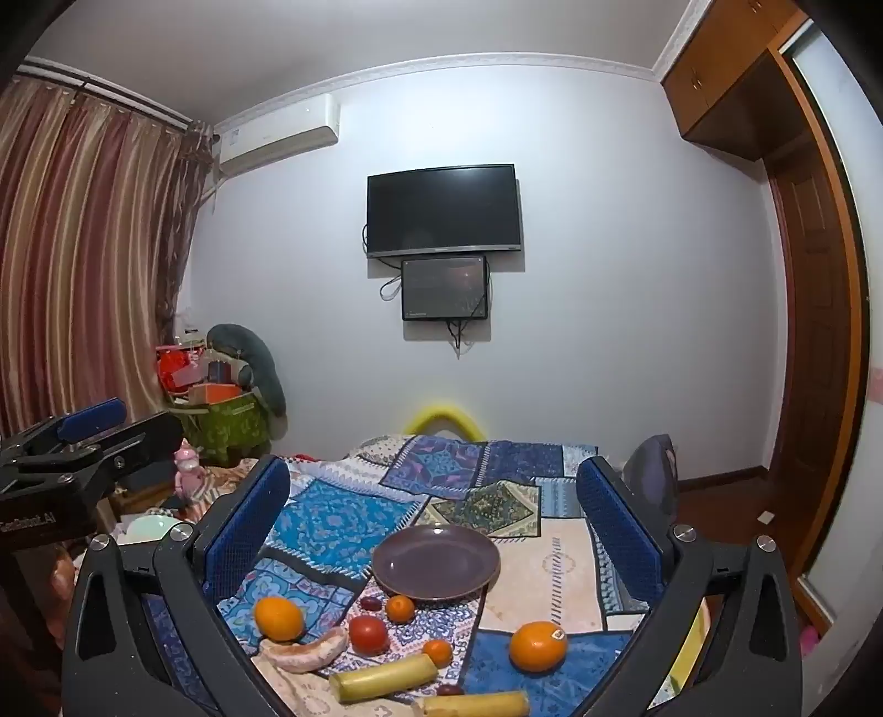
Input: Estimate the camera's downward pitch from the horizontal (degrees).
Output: 8
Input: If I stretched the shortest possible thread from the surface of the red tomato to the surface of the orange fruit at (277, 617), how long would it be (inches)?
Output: 2.4
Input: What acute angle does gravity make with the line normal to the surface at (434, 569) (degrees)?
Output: 3
